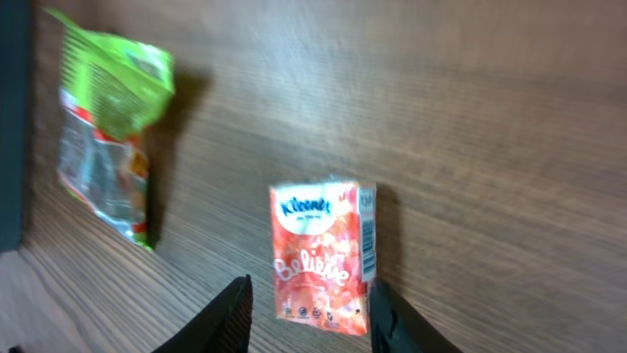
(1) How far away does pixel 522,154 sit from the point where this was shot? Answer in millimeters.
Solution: Somewhere near 141 mm.
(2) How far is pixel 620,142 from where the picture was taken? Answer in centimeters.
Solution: 12.5 cm, roughly.
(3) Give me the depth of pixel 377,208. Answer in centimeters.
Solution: 17.3 cm from the camera.
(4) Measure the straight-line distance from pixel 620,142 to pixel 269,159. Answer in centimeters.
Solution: I get 17.0 cm.
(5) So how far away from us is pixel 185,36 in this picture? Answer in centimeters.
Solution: It's about 24.2 cm away.
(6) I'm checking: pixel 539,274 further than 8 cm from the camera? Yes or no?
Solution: Yes
